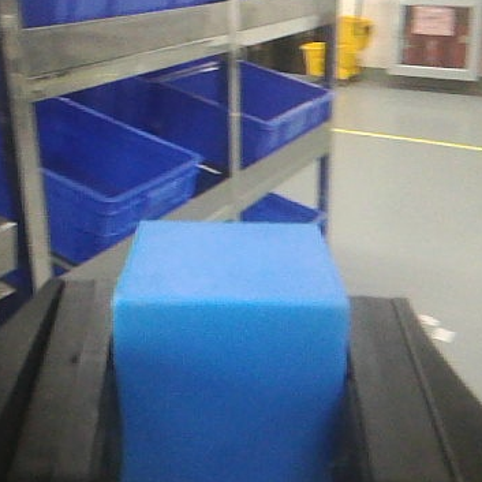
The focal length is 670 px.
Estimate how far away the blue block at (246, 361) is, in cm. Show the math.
True span ≈ 3.3 cm
Edge pixels: (115, 361), (346, 361)
Span in pixels = 346 − 115 = 231 px
Distance = focal length × true span ÷ span in pixels = 670 × 3.3 ÷ 231 = 9.6 cm
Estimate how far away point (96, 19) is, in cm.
104.8
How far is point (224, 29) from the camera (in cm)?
138.9
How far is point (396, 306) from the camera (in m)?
0.11
